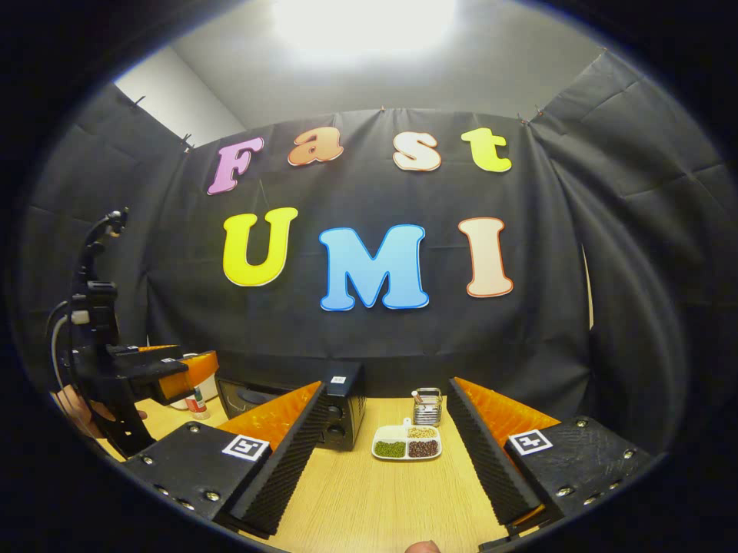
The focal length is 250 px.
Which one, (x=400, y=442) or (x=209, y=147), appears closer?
(x=400, y=442)

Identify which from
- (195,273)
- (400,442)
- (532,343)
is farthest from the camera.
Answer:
(195,273)

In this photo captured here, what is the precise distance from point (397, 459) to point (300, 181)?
1.057 m

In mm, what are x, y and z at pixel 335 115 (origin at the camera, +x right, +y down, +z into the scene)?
(-181, -919, 986)

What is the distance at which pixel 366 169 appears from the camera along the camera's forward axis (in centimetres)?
87.9

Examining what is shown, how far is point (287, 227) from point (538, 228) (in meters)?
0.946

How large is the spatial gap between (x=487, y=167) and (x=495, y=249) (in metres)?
0.415

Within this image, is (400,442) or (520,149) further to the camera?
(520,149)

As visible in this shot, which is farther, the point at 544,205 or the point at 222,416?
the point at 544,205

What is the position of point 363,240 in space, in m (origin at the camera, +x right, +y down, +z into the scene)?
(-0.020, -0.136, 0.817)

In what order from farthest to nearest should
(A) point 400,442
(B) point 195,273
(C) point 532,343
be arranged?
1. (B) point 195,273
2. (C) point 532,343
3. (A) point 400,442

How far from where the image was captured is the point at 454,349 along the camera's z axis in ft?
2.399

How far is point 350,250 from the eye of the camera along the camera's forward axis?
0.810 m

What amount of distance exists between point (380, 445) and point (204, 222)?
3.792ft

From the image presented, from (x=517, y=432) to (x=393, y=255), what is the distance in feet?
2.431

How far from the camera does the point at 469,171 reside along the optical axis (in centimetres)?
84.4

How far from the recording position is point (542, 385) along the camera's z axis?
653 millimetres

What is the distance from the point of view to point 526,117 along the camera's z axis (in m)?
0.896

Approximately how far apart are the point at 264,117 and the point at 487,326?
9.536ft

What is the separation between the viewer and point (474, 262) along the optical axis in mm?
773

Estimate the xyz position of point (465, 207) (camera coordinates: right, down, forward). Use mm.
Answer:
(345, -285, 813)

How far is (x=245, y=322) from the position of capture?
2.685ft

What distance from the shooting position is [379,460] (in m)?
0.379
